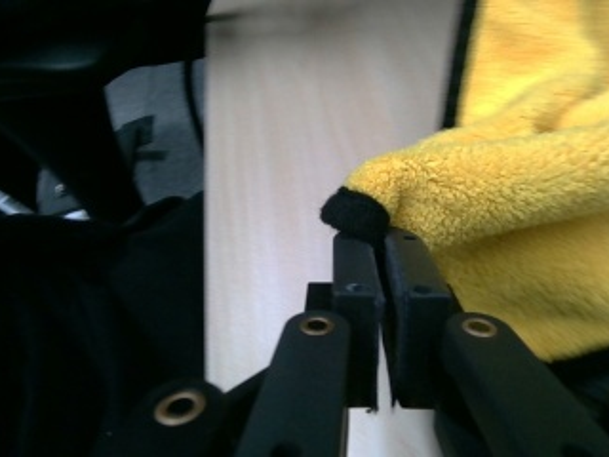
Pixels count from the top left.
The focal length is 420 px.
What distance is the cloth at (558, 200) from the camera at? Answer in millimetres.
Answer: 105 millimeters
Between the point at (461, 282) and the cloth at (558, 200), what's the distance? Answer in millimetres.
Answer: 46 millimeters
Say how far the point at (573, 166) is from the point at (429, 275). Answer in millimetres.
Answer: 56 millimeters
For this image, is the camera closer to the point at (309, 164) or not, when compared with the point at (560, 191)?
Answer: nope
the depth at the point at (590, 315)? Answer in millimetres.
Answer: 122 millimeters
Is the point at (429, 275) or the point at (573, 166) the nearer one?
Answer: the point at (429, 275)
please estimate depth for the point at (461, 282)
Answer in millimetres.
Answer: 140 millimeters
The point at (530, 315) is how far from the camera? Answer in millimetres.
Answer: 133 millimeters
